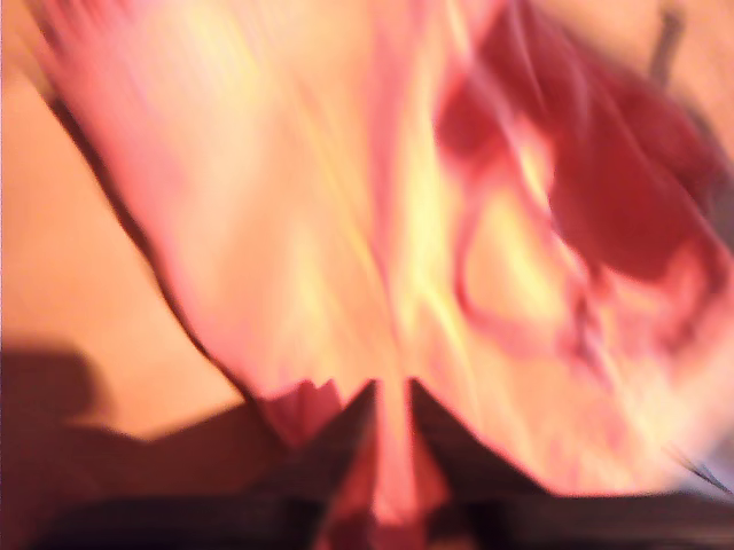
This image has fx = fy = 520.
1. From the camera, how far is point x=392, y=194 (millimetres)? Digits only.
193
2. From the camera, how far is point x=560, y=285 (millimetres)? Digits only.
213
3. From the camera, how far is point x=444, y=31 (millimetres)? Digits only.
205
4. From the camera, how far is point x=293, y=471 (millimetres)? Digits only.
86
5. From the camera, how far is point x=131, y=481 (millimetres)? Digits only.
162
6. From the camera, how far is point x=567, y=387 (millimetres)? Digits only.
211
